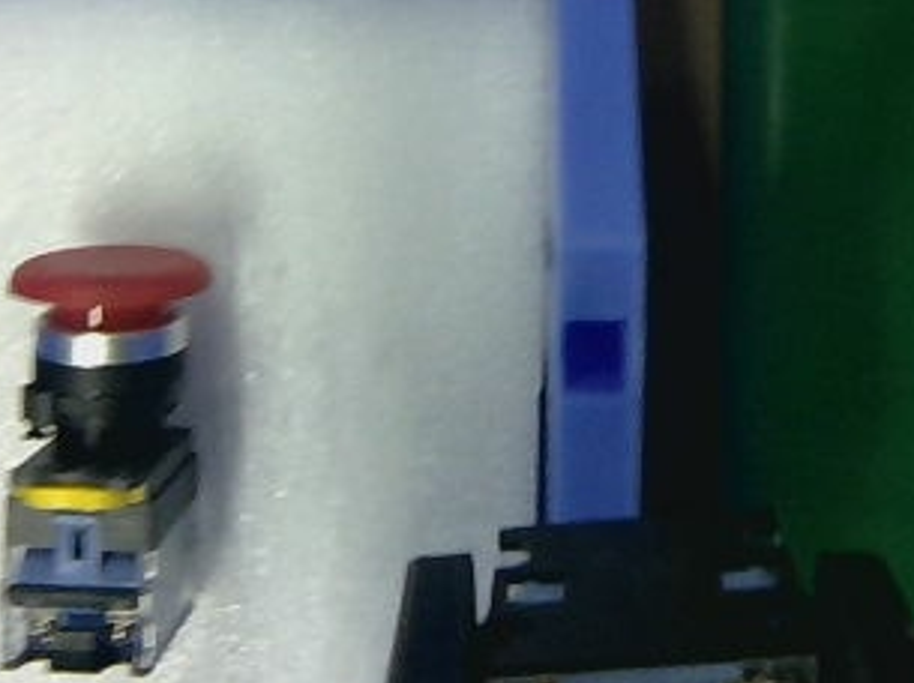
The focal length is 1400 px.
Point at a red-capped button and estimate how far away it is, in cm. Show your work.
Pixel: (103, 289)
Edges: (10, 289), (205, 289)
Apparent size = 205 - 10 = 195 px
Physical size ~ 3.7 cm
Depth = focal length * physical size / apparent size = 1400 * 3.7 / 195 = 26.6 cm
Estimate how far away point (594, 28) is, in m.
0.219
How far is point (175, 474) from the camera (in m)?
0.288
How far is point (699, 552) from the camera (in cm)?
16.3
